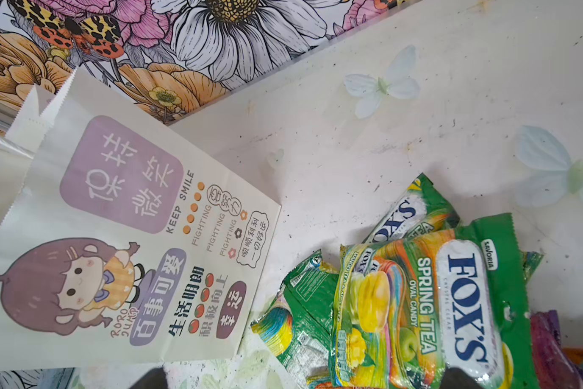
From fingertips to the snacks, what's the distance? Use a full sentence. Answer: The snacks lies roughly 233 millimeters from the fingertips.
